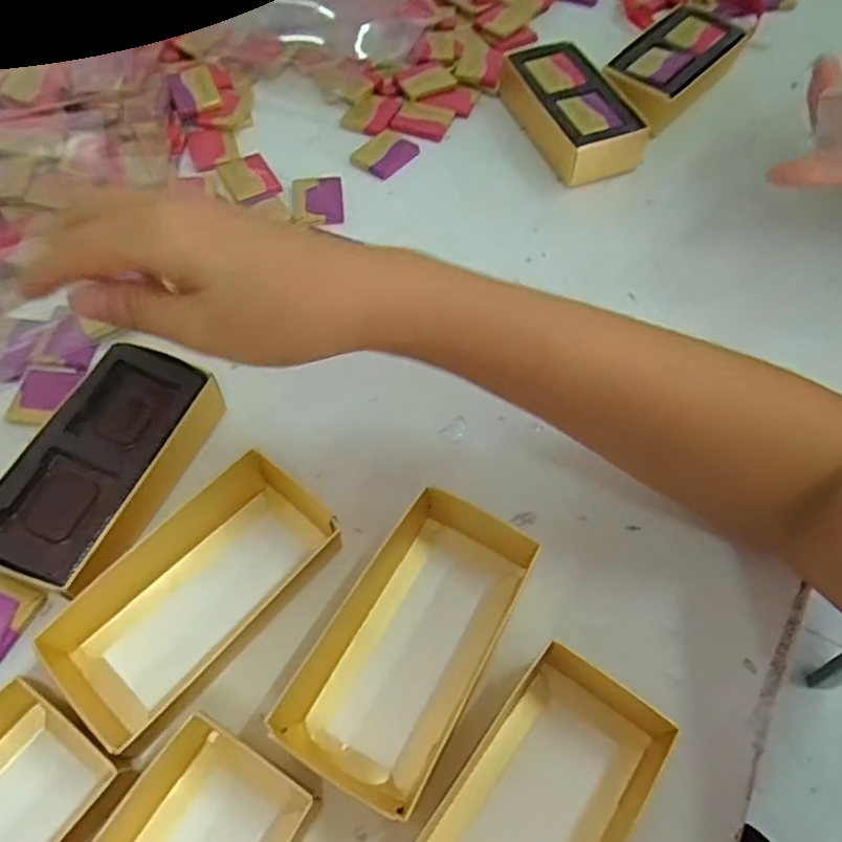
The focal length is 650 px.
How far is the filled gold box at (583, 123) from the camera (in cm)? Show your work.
Edge pixels: (523, 49), (616, 176)
Physical size ≈ 11.0 cm
Apparent size = sqrt((616 - 523)^2 + (176 - 49)^2) = 157 px
Depth = focal length * physical size / apparent size = 650 * 11.0 / 157 = 45.5 cm
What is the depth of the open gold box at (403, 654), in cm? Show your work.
Edge pixels: (491, 515), (329, 782)
Physical size ≈ 13.0 cm
Apparent size = sqrt((491 - 329)^2 + (782 - 515)^2) = 312 px
Depth = focal length * physical size / apparent size = 650 * 13.0 / 312 = 27.1 cm
